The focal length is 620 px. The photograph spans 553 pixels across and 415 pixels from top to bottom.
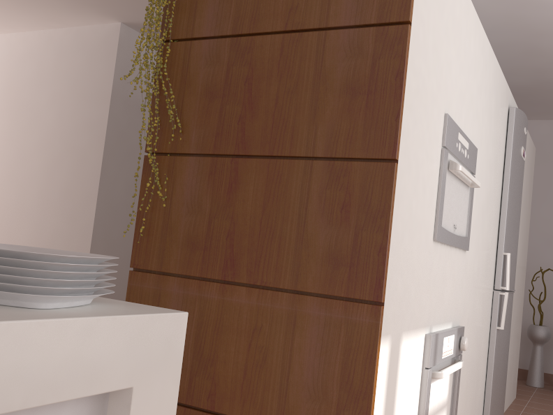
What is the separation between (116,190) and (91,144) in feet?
1.27

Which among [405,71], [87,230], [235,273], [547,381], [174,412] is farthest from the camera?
[547,381]

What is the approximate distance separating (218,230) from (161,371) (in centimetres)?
108

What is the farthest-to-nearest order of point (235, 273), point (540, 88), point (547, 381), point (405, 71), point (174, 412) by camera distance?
point (547, 381) → point (540, 88) → point (235, 273) → point (405, 71) → point (174, 412)

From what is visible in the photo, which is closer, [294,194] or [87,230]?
[294,194]

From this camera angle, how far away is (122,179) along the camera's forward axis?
4.75 m

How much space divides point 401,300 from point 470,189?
99 centimetres

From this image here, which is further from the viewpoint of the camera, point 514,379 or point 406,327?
point 514,379

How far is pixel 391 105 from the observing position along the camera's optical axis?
5.76ft

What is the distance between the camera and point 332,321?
176 centimetres

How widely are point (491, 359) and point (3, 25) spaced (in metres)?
4.41

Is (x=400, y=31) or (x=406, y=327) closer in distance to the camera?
(x=400, y=31)

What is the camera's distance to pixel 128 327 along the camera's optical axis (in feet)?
2.73

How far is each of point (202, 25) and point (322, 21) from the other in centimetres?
44

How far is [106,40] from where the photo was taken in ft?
15.4

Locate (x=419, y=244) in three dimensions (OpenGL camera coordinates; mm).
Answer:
(467, -119, -2011)

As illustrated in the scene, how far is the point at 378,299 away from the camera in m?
1.70

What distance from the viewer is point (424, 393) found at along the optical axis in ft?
6.98

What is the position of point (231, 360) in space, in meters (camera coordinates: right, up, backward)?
(-0.14, -0.47, -1.89)

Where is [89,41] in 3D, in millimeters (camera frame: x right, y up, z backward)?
(-1432, 1271, -4758)

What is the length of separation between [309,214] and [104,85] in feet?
10.7

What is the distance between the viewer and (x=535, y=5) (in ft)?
11.7

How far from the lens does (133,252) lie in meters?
2.12
